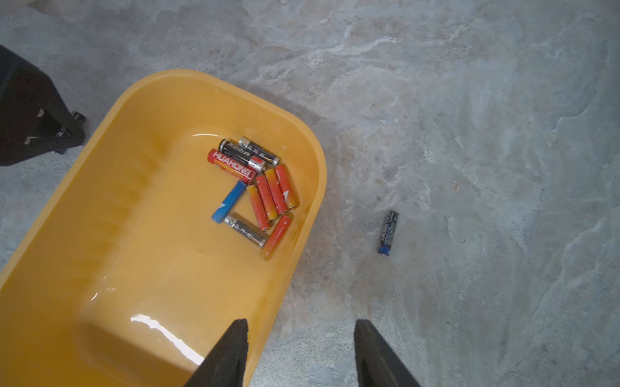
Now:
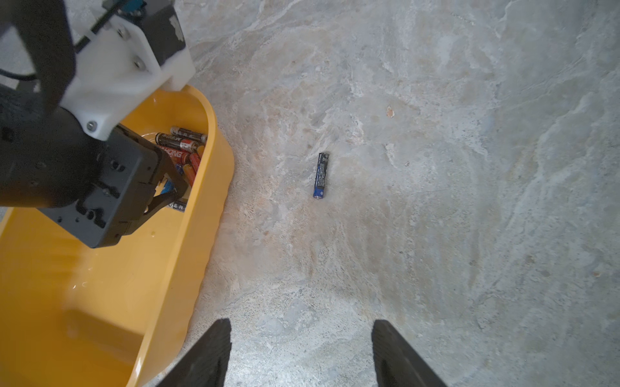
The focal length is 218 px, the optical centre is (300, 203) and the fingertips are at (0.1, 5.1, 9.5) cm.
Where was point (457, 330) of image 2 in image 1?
out of view
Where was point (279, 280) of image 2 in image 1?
[334, 329]
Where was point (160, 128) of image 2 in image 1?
[226, 133]
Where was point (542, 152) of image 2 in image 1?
[566, 259]
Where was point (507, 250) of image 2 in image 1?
[530, 337]
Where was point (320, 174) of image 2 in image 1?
[390, 233]
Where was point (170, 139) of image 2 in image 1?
[238, 151]
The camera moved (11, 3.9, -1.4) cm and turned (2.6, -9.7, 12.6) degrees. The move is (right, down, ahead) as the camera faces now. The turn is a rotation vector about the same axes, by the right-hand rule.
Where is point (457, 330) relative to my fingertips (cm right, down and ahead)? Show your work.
Same point in image 1: out of view, so can't triangulate
Depth ≈ 17.4 cm
Right of the camera ≈ 12.6 cm
Down from the camera ≈ 9.4 cm
From the fingertips = (right, down, depth) - fingertips = (12.6, 9.4, 17.4) - (0.1, 5.1, 9.5) = (12.5, 4.3, 7.9) cm
Between the fingers? no
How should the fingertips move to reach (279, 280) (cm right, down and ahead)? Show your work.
Same point in image 1: (334, 329)
Lens distortion: small
With the camera's turn undone = (334, 329) rotated by (-2.6, 9.7, -12.6) degrees = (405, 334)
Parallax in x = 405 - 279 = 126 px
Pixels from centre = 405 - 300 = 105 px
Depth = (focal length * move right - pixels from centre * move ahead) / parallax = (218 * 11 - 105 * (-1.4)) / 126 = (2398 - (-147)) / 126 = 2545 / 126 = 20.2 cm
Right of the camera ≈ -2.0 cm
Down from the camera ≈ 6.6 cm
From the fingertips = (right, down, depth) - fingertips = (-2.0, 6.6, 20.2) - (0.1, 5.1, 9.5) = (-2.1, 1.5, 10.7) cm
Between the fingers? no
